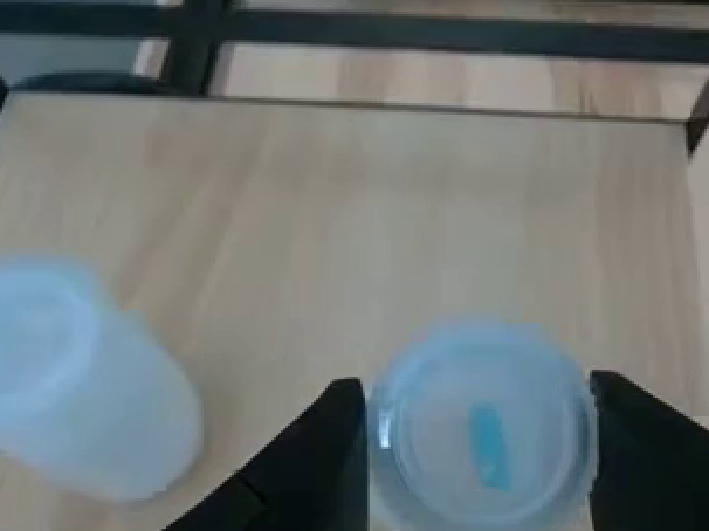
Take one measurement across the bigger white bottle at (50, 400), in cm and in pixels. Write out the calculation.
Physical size: about 3.1 cm
Edge pixels: (16, 457), (111, 301)
Apparent size = sqrt((111 - 16)^2 + (457 - 301)^2) = 183 px
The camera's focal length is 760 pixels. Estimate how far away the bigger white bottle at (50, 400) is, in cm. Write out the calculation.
Distance = focal length * physical size / apparent size = 760 * 3.1 / 183 = 12.9 cm
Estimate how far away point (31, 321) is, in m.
0.12
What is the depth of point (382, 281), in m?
0.19
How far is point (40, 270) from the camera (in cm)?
12.9
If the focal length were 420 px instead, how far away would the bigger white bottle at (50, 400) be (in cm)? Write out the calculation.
Distance = focal length * physical size / apparent size = 420 * 3.1 / 183 = 7.1 cm
